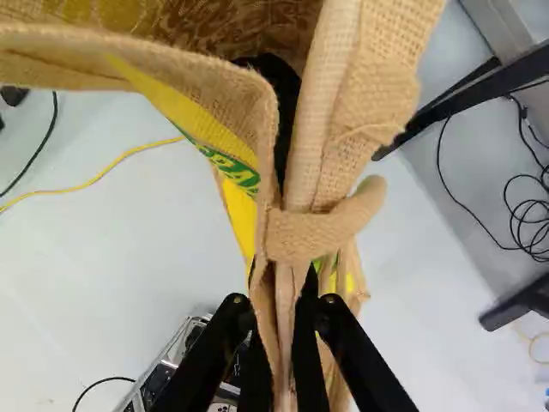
Input: How long would a straight line from the point at column 489, row 50 to the point at column 463, row 81 be? Measure in inches. Number only.
Output: 7.0
Input: Which one is less deep in the scene, the point at column 107, row 168 or the point at column 246, row 389?
Output: point at column 246, row 389
Input: Along the viewing direction, how far away is the point at column 438, row 264? Measure in inches. Number only.
Output: 33.0
Input: How far from the point at column 440, row 230 is the point at column 438, row 264? Measure in inches. Number only.
Output: 5.7
